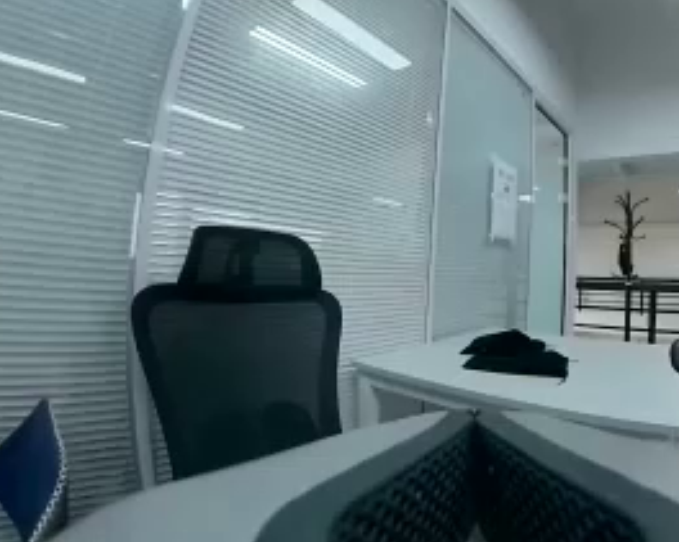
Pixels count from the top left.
Estimate the camera's range to pixel (531, 258).
Answer: 2.36 m
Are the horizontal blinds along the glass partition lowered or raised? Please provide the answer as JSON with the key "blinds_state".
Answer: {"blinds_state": "lowered"}
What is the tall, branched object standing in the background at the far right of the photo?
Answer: It appears to be a coat stand.
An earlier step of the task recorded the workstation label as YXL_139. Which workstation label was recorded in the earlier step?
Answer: YXL_139
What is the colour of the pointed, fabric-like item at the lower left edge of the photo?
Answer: The item is dark blue.
Do you think pixel (294, 181) or pixel (636, 47) is closer to the camera?
Answer: Pixel (294, 181)
which one closer to camera, the chair located at (243, 358) or pixel (590, 299)?
Answer: The chair located at (243, 358)
